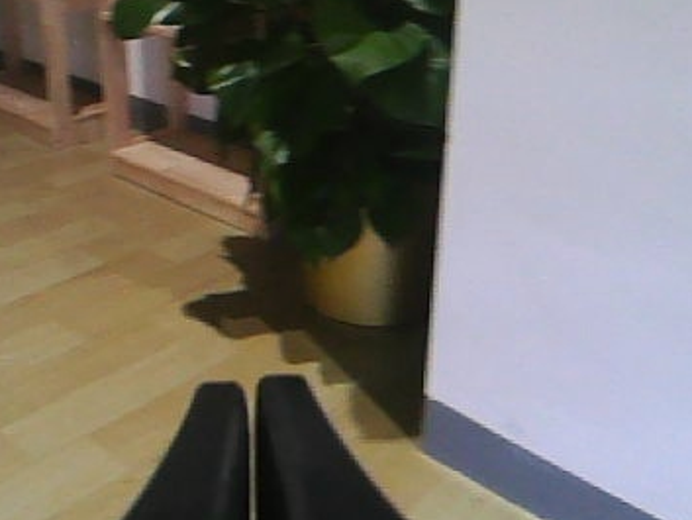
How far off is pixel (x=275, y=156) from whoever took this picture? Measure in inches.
The camera is 64.8 in from pixel (x=275, y=156).

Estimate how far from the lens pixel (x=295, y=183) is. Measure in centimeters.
Its depth is about 173.2 cm.

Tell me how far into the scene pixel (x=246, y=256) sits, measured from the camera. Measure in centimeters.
Pixel (x=246, y=256) sits about 229.2 cm away.

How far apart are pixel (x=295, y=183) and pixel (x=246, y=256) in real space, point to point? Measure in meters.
Just about 0.593 m.

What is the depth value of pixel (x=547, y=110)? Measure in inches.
Around 51.5 in.

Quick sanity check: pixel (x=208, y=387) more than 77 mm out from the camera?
Yep

